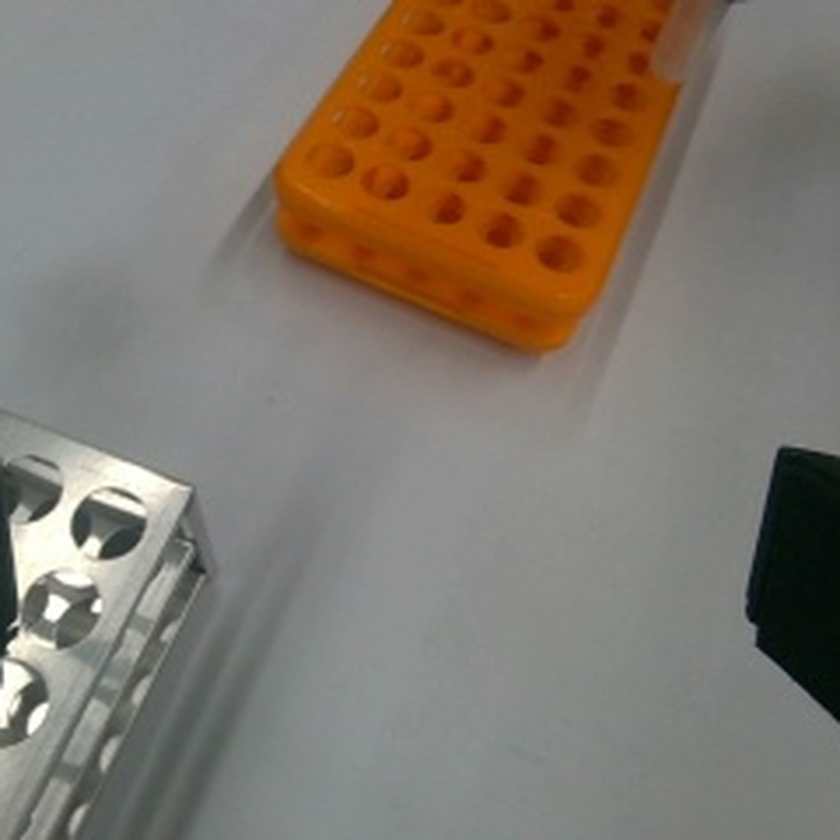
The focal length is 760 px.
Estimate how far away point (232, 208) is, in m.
0.330
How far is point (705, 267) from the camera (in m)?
0.327
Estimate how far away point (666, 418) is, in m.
0.294
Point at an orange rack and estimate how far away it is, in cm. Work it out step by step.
Pixel: (463, 169)
Endpoints: (347, 69), (640, 195)
Span in pixels = √((640 − 347)² + (195 − 69)²) = 319 px
Physical span ≈ 12.3 cm
Distance from the camera = focal length × physical span / span in pixels = 760 × 12.3 / 319 = 29.3 cm
